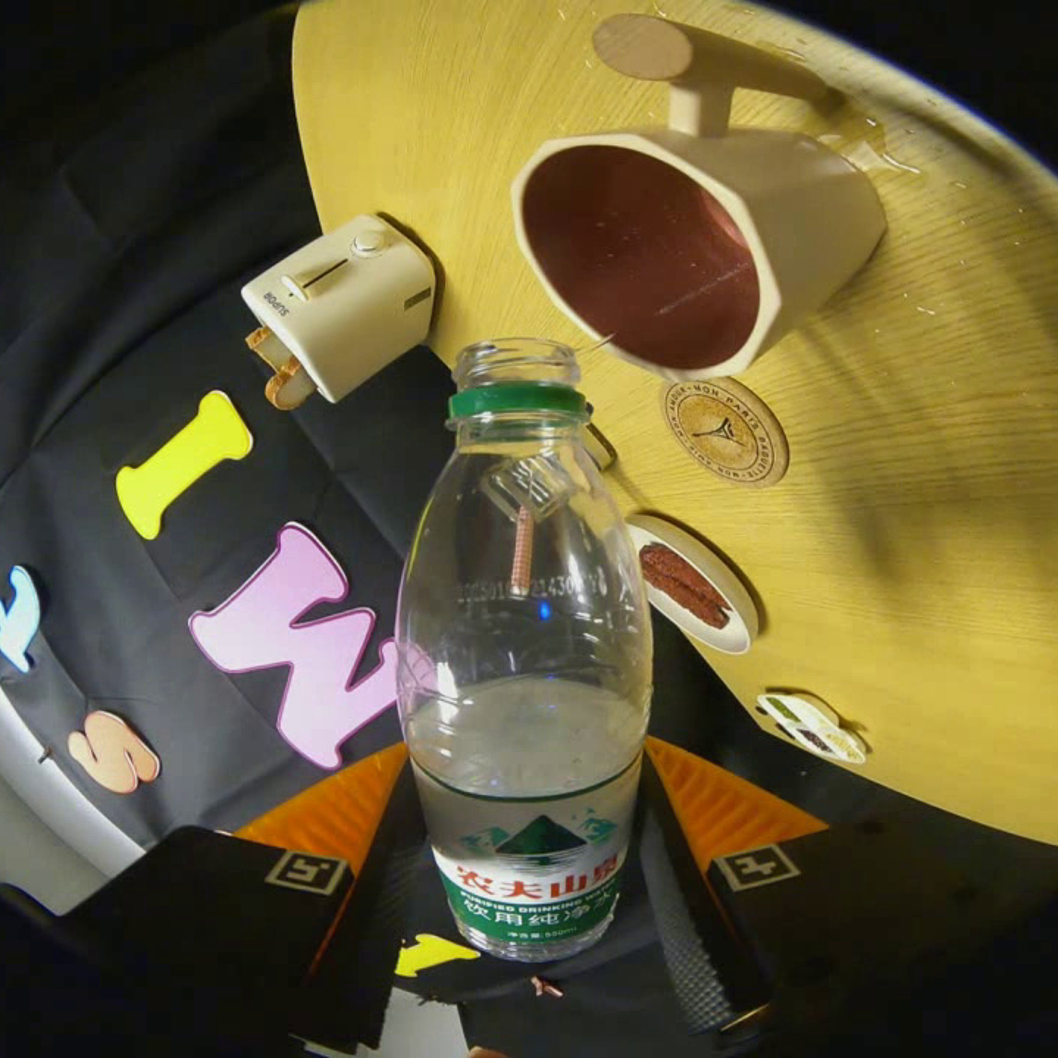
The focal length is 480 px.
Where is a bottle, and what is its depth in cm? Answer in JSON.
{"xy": [526, 647], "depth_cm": 9.1}
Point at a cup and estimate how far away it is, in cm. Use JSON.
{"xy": [695, 249], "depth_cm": 14.6}
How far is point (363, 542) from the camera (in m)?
0.651
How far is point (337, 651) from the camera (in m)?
0.639
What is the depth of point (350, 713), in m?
0.636
